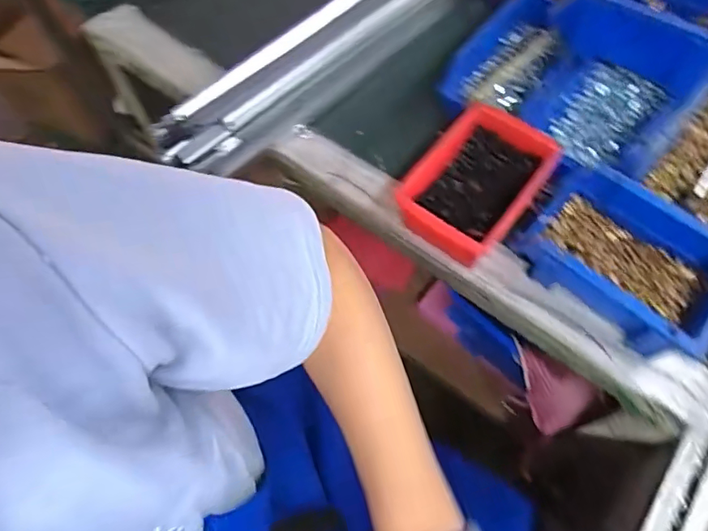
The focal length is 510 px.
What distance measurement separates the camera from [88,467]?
0.548 ft

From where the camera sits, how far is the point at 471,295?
490 millimetres

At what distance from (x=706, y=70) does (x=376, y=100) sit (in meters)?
0.333

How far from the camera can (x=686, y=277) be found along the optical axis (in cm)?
42.3

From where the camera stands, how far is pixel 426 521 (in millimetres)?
318

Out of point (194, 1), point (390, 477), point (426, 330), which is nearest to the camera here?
point (390, 477)

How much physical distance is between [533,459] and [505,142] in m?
0.504

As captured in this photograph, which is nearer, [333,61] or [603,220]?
[603,220]

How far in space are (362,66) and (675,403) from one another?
449 mm

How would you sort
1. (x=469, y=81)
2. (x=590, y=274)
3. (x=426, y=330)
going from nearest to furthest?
1. (x=590, y=274)
2. (x=469, y=81)
3. (x=426, y=330)

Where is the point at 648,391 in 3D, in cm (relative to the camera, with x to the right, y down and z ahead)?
(24.5, 10.3, 42.2)

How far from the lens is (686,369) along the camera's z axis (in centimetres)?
42.8

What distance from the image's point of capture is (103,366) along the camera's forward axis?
17.7 centimetres

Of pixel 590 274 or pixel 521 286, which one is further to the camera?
pixel 521 286

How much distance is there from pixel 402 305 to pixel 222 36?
518mm

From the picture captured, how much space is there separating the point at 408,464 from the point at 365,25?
47.4cm

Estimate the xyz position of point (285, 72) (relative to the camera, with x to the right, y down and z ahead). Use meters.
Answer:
(-0.072, -0.209, 0.541)

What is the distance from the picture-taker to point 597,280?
40.1cm

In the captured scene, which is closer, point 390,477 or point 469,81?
point 390,477

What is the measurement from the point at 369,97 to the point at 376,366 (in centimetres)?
33.6

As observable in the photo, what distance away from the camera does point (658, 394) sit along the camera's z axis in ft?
1.366

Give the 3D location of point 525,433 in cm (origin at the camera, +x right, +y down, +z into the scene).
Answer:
(26.0, 24.8, 78.3)

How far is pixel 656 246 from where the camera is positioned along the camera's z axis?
0.441 m
